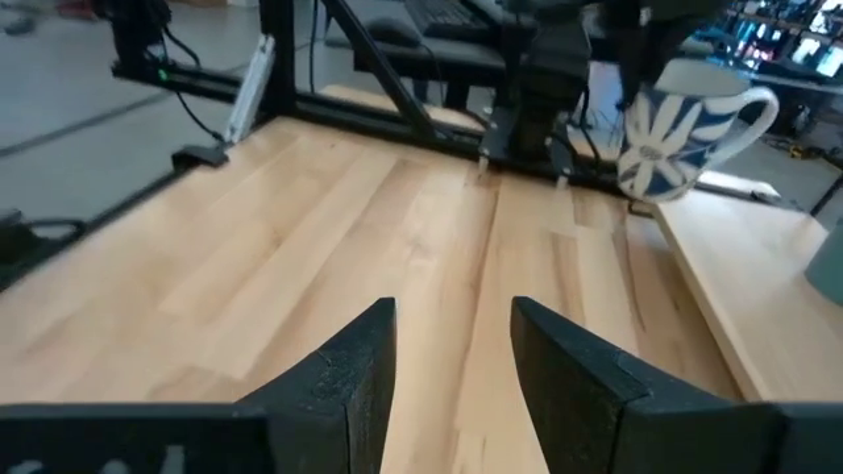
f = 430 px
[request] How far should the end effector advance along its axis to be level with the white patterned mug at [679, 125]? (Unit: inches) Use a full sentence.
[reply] Only counting the approach direction, the white patterned mug at [679, 125] is forward of the fingertip plane by 10.4 inches.
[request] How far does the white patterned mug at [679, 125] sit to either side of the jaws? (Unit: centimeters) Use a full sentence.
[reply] With respect to the gripper tips, the lateral displacement of the white patterned mug at [679, 125] is 20.3 centimeters right.
